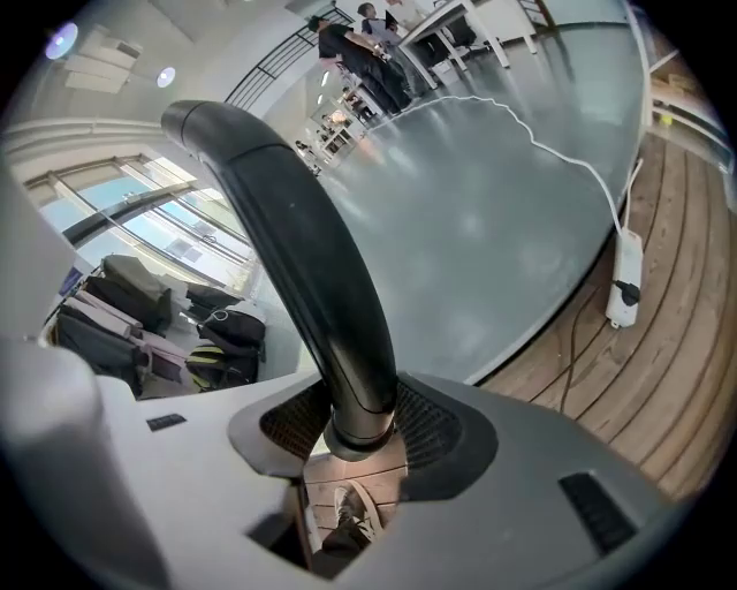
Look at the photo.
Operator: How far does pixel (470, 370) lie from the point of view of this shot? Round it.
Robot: roughly 26 centimeters
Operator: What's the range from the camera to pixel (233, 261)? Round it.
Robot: roughly 261 centimeters
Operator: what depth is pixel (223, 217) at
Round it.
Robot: roughly 316 centimeters
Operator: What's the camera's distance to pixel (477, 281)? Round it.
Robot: roughly 32 centimeters
